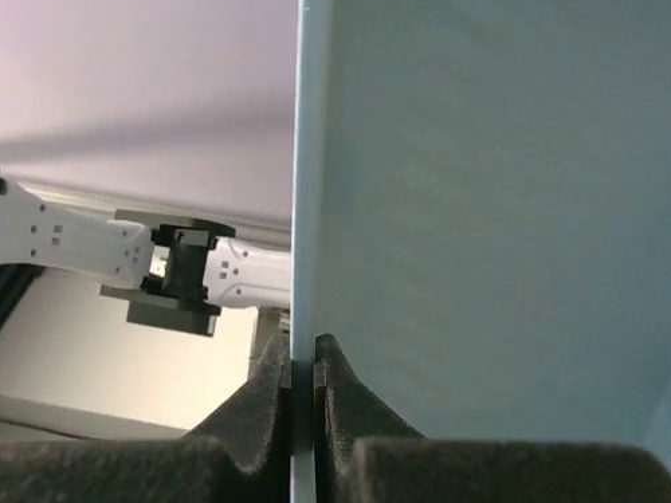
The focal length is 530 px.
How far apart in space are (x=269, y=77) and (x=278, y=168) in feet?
0.44

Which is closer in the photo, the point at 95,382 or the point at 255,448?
the point at 255,448

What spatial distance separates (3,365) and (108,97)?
3113 mm

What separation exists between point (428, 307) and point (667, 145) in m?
0.10

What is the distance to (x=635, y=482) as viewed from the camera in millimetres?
33

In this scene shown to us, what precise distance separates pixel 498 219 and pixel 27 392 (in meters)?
3.46

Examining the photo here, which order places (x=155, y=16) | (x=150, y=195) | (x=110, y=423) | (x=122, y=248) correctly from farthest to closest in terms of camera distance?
(x=110, y=423), (x=150, y=195), (x=155, y=16), (x=122, y=248)

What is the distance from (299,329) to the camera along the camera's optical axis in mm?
123

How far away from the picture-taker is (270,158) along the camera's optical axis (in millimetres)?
701

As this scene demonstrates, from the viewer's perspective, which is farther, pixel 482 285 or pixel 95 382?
pixel 95 382

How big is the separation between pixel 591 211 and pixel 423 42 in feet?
0.29

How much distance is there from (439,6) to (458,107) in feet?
0.10

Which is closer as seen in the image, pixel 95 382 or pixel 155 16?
pixel 155 16

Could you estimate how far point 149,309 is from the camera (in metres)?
0.49

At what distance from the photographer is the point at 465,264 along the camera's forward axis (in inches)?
7.78

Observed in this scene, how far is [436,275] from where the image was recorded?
197mm

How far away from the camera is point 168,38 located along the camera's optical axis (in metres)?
0.58

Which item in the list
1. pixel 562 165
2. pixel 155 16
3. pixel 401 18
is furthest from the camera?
pixel 155 16

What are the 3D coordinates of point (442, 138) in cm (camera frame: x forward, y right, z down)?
(18.0, 3.5, -3.7)

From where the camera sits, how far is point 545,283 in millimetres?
208

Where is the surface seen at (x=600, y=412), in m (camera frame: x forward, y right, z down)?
(0.238, 0.120, 0.073)

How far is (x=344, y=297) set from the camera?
0.19 m

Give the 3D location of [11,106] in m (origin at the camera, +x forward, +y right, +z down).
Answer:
(0.684, -0.430, -0.192)
